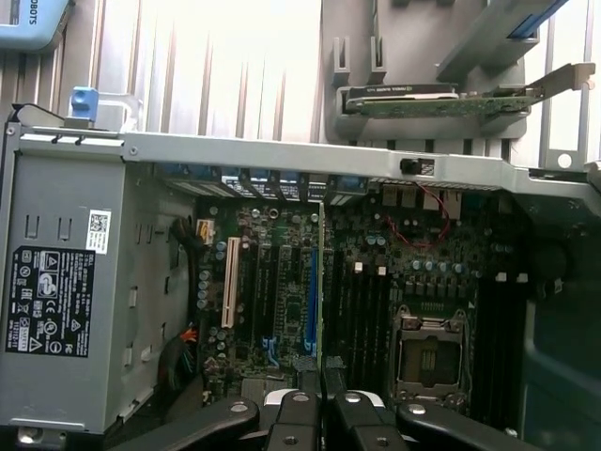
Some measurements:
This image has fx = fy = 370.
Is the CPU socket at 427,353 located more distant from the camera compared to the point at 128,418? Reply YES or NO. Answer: YES
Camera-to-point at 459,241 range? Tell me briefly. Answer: Close to 363 mm.
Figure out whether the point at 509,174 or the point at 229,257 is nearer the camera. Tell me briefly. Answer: It's the point at 509,174.
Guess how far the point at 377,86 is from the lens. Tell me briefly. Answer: 307 mm from the camera.
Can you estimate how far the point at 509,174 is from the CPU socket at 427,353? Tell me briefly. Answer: approx 205 mm
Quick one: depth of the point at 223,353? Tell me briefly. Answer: Estimated at 363 mm.
